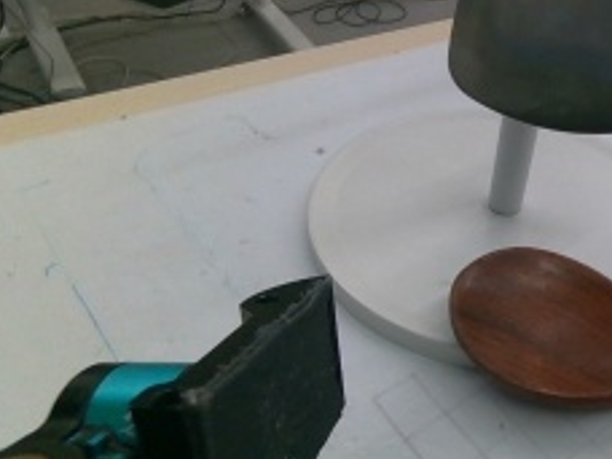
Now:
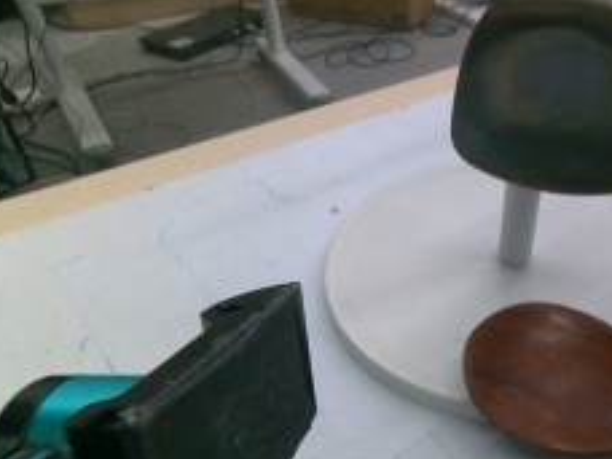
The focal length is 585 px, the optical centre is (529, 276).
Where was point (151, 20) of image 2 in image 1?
out of view
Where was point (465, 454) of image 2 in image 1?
[448, 397]
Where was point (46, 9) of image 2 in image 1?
out of view
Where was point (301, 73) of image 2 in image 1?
[288, 28]
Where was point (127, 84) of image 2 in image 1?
[103, 28]
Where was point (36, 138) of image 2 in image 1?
[3, 78]
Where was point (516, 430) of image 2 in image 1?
[502, 372]
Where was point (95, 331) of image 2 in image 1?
[62, 257]
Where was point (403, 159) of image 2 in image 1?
[393, 105]
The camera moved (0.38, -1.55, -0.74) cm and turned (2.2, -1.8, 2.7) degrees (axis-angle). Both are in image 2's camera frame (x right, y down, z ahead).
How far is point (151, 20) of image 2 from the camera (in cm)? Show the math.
Same point in image 1: out of view, so can't triangulate
Estimated depth ~ 207.0 cm
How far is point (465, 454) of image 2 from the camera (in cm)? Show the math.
Same point in image 1: (448, 397)
Lens distortion: small
With the camera's turn undone = (448, 397) rotated by (-2.2, 1.8, -2.7) degrees = (472, 423)
Shift in y = 423 - 454 = -31 px
Pixels from centre = 423 - 276 = 147 px
Depth = (focal length * move down - pixels from centre * move ahead) / shift = (585 * (-1.55) - 147 * (-0.74)) / (-31) = (-906.75 - (-108.78)) / (-31) = -797.97 / (-31) = 25.7 cm
